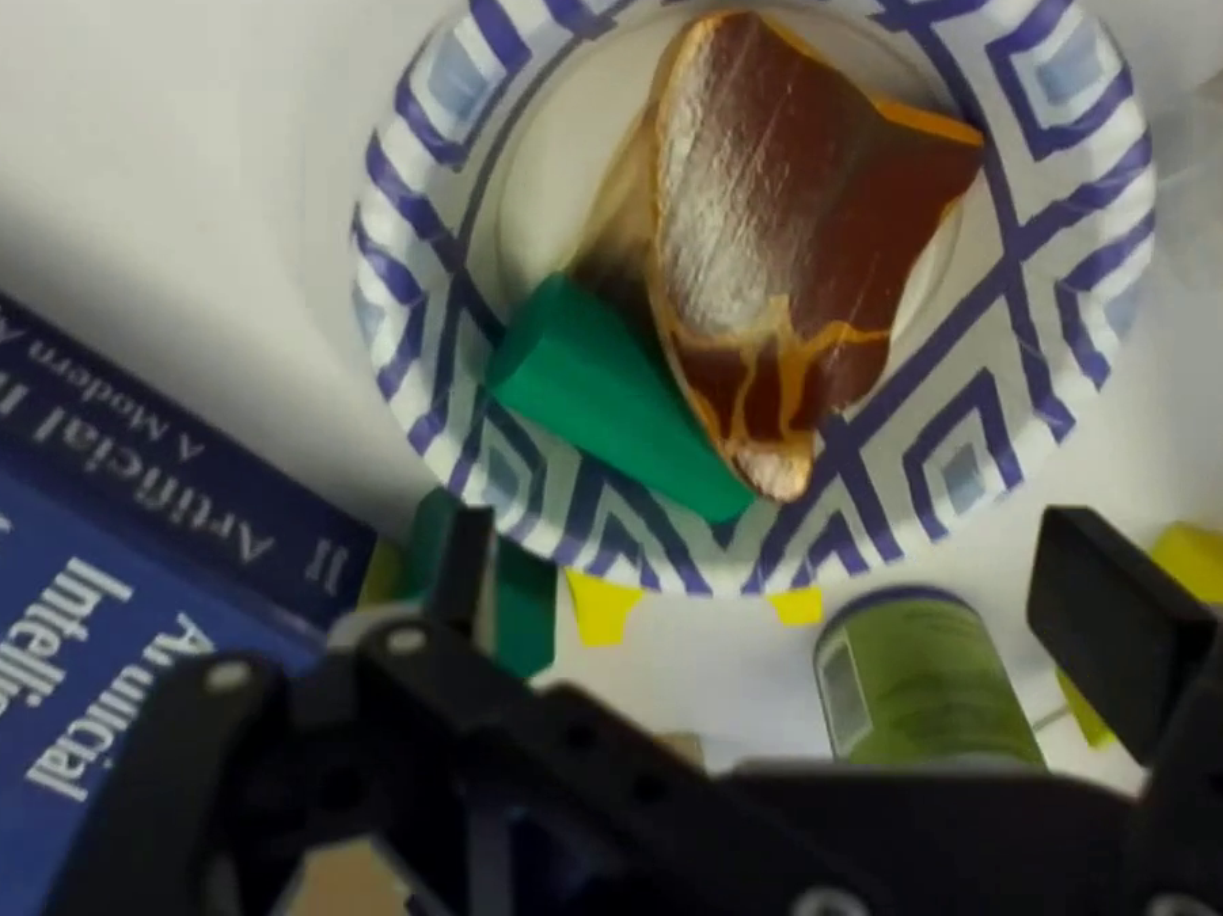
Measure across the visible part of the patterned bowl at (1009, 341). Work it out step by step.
Actual size ≈ 14.4 cm
Edges: (360, 267), (1143, 267)
Size in the image = 1143 − 360 = 783 px
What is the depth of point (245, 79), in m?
0.200
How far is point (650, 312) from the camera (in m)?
0.216
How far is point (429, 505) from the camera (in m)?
0.255
